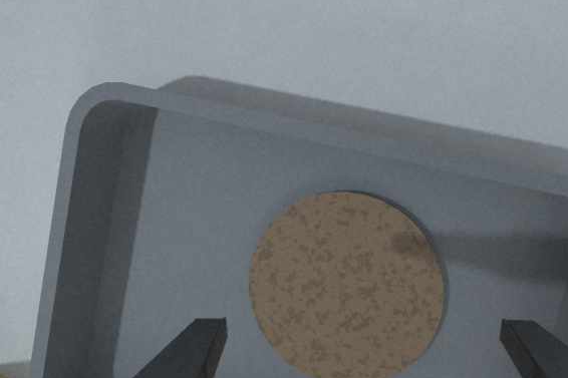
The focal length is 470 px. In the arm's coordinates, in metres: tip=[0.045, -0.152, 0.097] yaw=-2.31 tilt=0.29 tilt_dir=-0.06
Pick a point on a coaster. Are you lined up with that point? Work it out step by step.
Coaster: pixel (346, 288)
Spot straight below the gripper: (381, 269)
Gap right in the picture ~ -0.016 m
Gap up in the picture ~ -0.009 m
Picture right, in the arm's axes = (cos(yaw), sin(yaw)) = (cos(-2.31), sin(-2.31)) = (-0.674, -0.739)
Picture up, in the arm's axes = (-sin(yaw), cos(yaw)) = (0.739, -0.674)
Move = gap right * picture right + gap up * picture up = -0.016 * (-0.674, -0.739) + (-0.009) * (0.739, -0.674) = (0.004, 0.018) m
Goal = tip + move = (0.045, -0.152) + (0.004, 0.018) = (0.049, -0.134) m
Distance to move = sqrt(0.004**2 + 0.018**2) = 0.018 m
Lined up (within 0.02 m)? 0.018 < 0.02, so yes
